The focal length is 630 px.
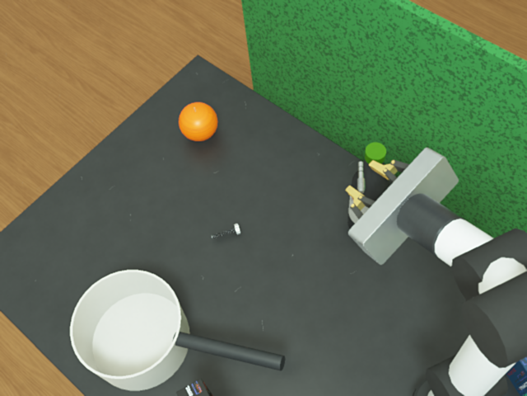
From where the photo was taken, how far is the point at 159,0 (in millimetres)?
2573

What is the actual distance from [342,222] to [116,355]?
1.464 ft

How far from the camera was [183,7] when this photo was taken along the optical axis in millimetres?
2545

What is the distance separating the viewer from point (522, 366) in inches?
35.51

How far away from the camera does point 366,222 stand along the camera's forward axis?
764 mm

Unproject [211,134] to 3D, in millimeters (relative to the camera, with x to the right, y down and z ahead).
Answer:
(-100, -120, 1194)

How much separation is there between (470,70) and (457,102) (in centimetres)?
9.1

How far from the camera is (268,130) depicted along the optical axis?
4.005 feet

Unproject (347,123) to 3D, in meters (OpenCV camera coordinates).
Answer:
(0.191, -0.170, 1.431)

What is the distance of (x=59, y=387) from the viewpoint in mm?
1836

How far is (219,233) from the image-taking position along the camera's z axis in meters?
1.107

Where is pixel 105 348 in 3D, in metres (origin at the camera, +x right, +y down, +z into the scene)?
(-0.260, 0.247, 1.030)

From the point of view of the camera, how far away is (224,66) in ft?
7.804

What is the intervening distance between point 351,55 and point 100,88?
1391mm

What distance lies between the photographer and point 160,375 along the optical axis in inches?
38.04

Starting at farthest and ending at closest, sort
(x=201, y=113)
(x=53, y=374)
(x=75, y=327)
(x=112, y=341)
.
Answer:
(x=53, y=374) → (x=201, y=113) → (x=112, y=341) → (x=75, y=327)

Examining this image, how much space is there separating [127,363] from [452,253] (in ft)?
1.895

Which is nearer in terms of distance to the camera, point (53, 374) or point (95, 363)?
point (95, 363)

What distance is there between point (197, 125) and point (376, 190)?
1.248ft

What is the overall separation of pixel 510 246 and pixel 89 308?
65.8 centimetres

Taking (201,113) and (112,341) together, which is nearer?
(112,341)

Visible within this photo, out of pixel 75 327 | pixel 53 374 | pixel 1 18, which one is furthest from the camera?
pixel 1 18
